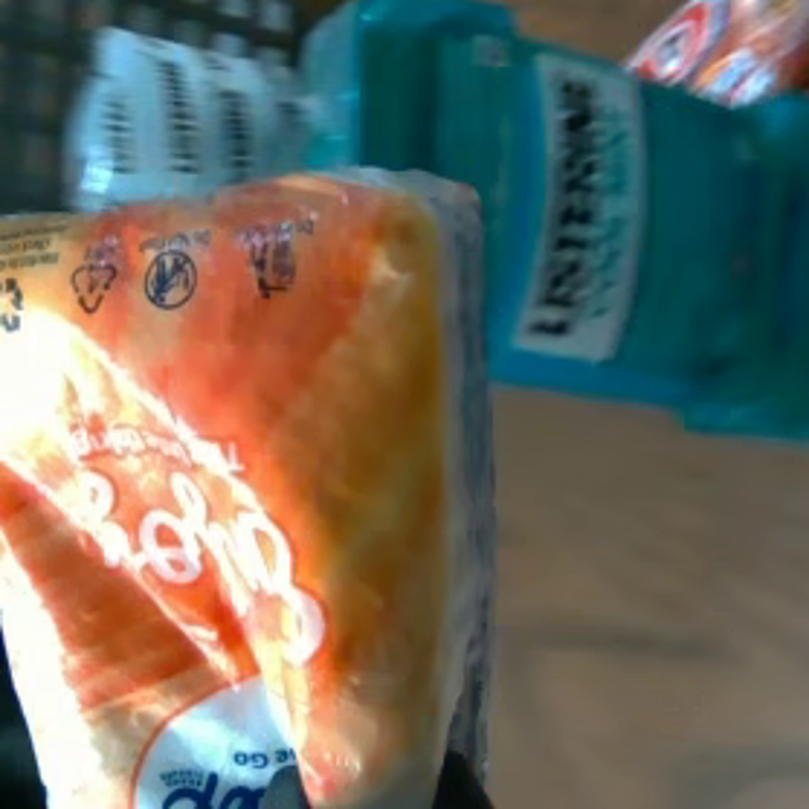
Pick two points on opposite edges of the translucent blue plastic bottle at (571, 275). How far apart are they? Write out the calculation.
Physical span: about 6.3 cm
Edge pixels: (539, 385), (631, 76)
Span in pixels = sqrt((631 - 539)^2 + (385 - 76)^2) = 322 px
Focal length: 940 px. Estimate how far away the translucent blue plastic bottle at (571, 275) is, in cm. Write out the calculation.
Distance = focal length * physical span / span in pixels = 940 * 6.3 / 322 = 18.4 cm
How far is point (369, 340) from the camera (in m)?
0.075
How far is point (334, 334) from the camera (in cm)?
7.5
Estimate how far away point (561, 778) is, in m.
0.304
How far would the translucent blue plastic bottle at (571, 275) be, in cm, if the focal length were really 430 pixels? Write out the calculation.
Distance = focal length * physical span / span in pixels = 430 * 6.3 / 322 = 8.4 cm
